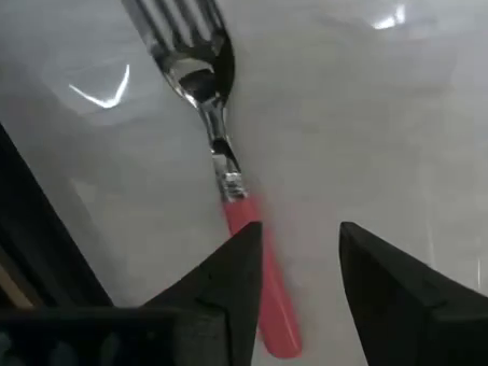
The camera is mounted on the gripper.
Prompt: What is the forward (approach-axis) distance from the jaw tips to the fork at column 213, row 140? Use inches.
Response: approximately 0.6 inches

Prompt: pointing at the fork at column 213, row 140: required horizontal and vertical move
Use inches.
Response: left: 1.1 inches, then up: 1.1 inches

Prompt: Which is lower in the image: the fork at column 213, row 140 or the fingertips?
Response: the fingertips

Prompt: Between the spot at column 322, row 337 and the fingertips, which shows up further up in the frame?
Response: the fingertips

